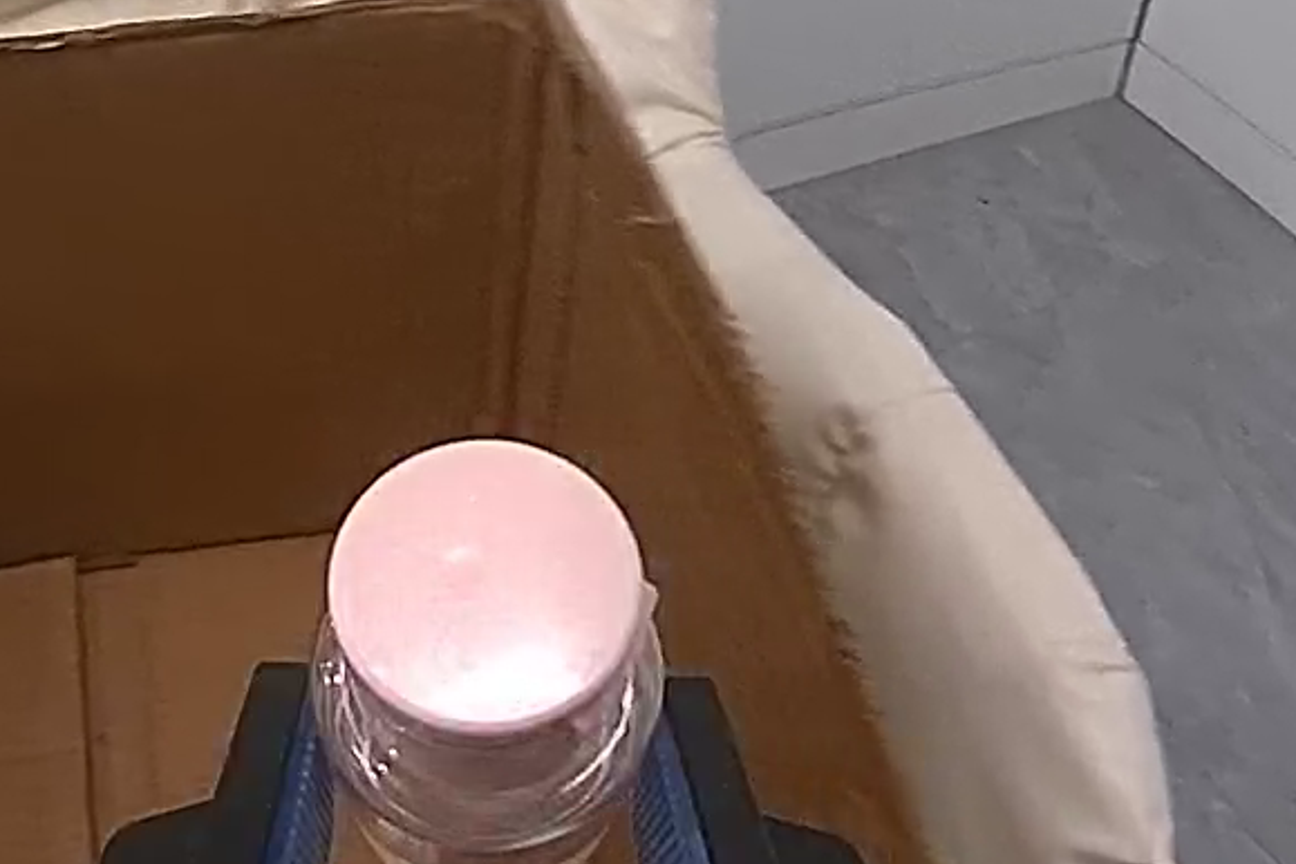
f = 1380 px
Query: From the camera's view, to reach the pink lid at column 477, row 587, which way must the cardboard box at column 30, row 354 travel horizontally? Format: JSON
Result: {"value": "right"}
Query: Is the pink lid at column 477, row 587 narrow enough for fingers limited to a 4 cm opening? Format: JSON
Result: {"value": true}
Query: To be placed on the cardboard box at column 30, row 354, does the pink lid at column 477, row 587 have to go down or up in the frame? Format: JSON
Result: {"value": "up"}
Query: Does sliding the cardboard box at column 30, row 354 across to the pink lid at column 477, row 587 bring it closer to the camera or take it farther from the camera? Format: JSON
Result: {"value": "closer"}
